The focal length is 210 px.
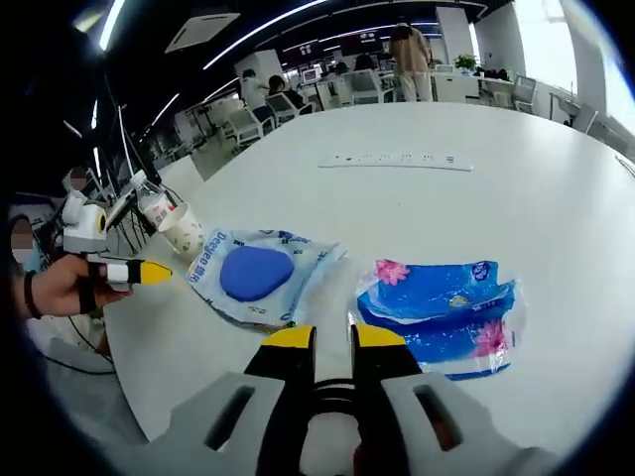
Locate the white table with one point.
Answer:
(517, 198)

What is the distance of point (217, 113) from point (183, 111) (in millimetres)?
979

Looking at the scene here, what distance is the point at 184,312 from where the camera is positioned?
220 millimetres

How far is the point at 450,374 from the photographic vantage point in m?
0.107

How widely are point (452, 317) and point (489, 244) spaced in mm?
111

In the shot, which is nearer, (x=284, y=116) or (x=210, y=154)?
(x=284, y=116)

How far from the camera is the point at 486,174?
0.256 m

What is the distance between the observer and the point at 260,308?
18.7cm

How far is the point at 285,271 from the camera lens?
216 millimetres

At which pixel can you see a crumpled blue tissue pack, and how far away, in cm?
(441,317), 12.3 cm

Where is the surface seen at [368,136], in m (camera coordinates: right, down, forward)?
(0.101, -0.235, 0.473)

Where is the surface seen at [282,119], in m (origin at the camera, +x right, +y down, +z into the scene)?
(-0.638, -1.591, 2.630)

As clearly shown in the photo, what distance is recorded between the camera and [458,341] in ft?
0.389

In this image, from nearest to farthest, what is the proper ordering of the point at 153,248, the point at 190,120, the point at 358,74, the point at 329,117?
1. the point at 153,248
2. the point at 329,117
3. the point at 358,74
4. the point at 190,120

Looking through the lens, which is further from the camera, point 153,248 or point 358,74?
point 358,74

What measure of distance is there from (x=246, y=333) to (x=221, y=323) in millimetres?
40

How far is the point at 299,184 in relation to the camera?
37.5 centimetres

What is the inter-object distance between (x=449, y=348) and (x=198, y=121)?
19.379 feet

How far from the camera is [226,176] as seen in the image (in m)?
0.567

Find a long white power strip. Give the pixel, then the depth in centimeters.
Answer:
(396, 160), 34.8 centimeters

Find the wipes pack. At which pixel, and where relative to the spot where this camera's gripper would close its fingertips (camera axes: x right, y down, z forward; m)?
(252, 272), offset (-0.097, -0.009, 0.100)
